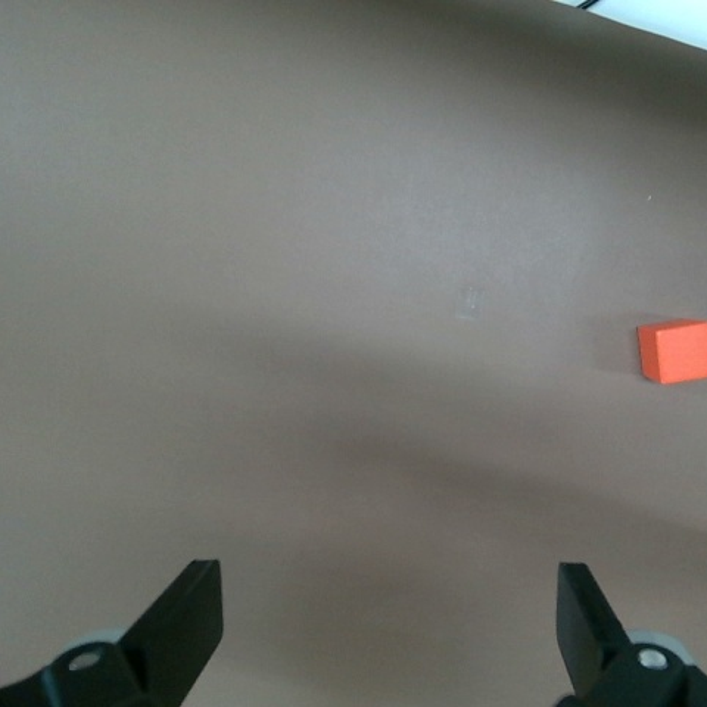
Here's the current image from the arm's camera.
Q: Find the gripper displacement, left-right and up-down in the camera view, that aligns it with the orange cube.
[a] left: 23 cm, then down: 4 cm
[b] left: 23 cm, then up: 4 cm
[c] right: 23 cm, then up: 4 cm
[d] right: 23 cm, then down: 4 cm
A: c
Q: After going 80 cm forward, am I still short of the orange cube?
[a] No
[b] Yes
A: a
